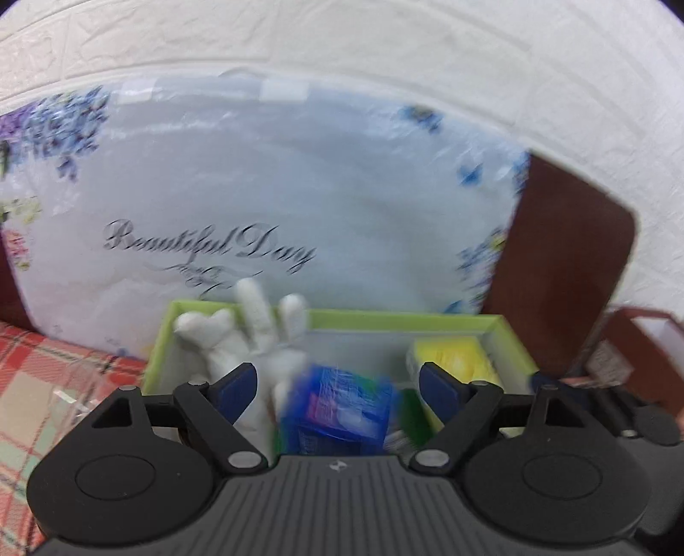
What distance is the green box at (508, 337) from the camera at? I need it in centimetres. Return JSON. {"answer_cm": 25.0}
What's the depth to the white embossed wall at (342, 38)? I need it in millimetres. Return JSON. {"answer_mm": 171}
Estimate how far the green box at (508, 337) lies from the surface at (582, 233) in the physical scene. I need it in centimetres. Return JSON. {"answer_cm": 13.5}
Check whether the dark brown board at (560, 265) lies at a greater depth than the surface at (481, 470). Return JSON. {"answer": true}
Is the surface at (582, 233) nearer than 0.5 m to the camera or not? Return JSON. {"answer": true}
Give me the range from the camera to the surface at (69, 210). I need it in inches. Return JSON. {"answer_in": 7.3}
